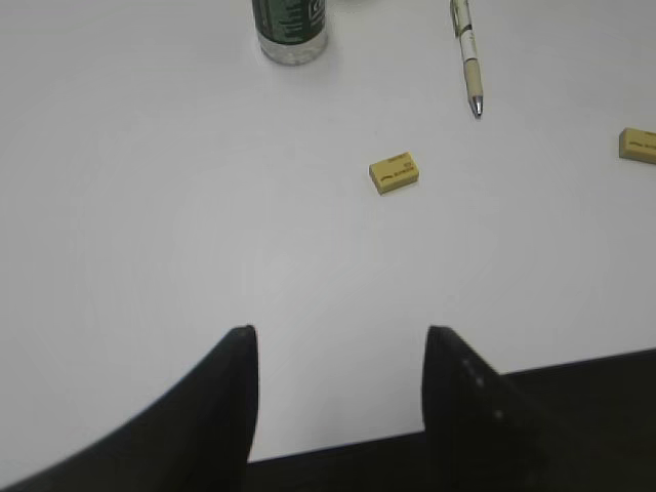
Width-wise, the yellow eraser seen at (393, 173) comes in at 2.3 cm.
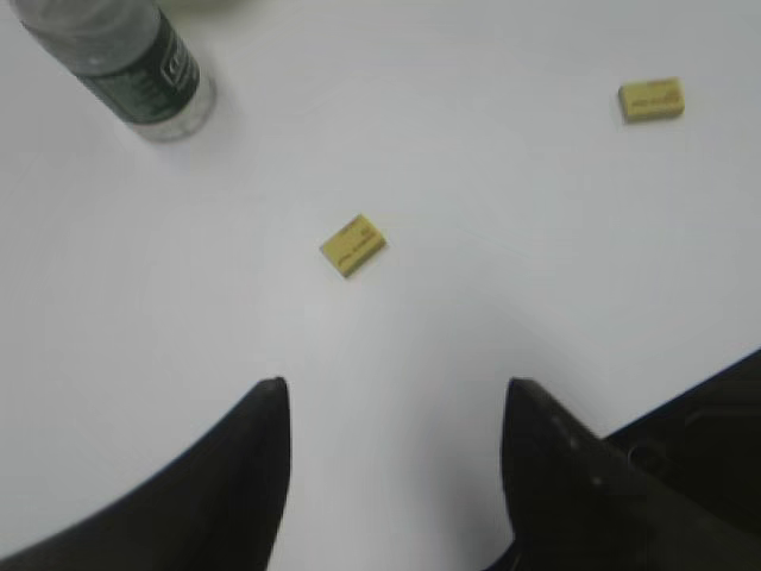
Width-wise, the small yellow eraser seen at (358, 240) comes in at 3.1 cm.
